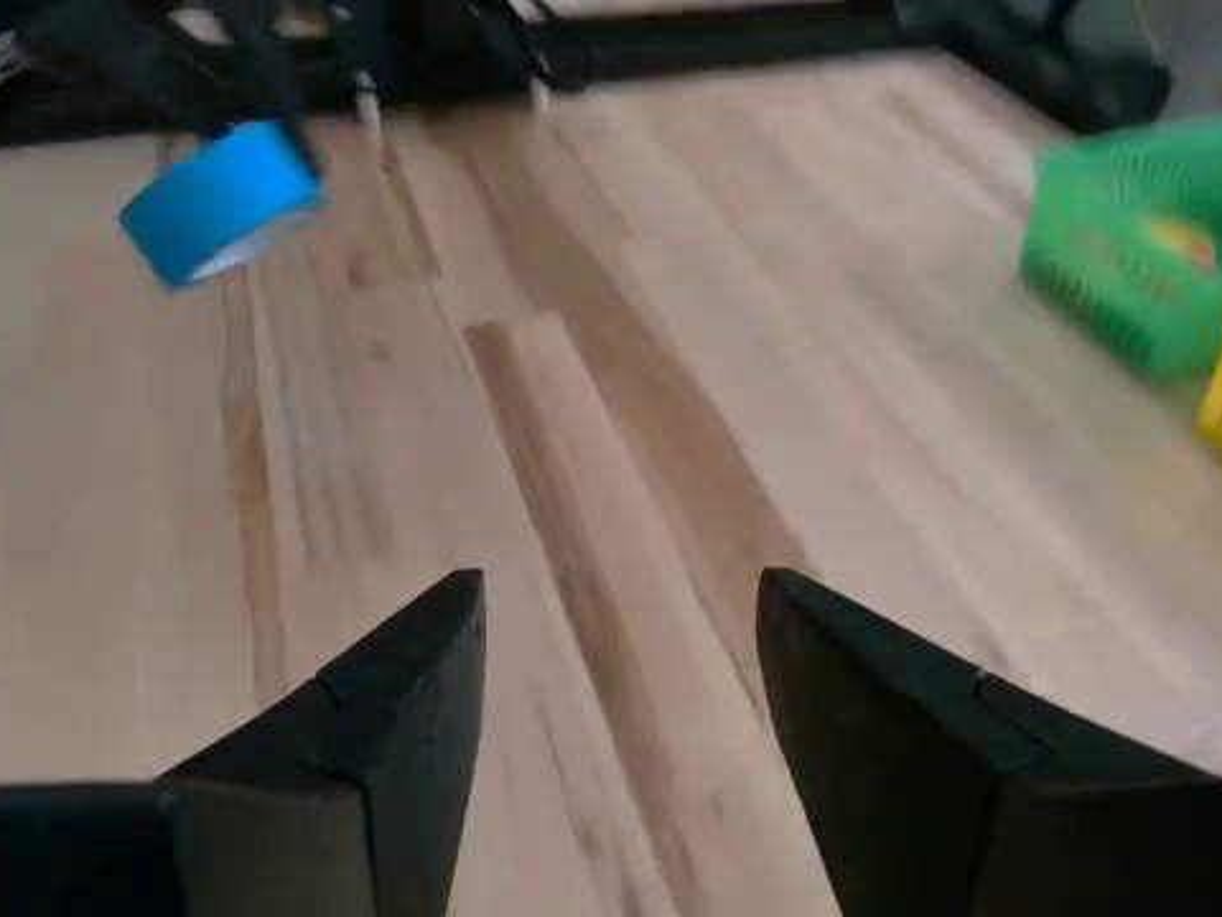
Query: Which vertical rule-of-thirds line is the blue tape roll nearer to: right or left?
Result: Left.
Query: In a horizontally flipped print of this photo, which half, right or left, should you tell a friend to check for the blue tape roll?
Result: Right.
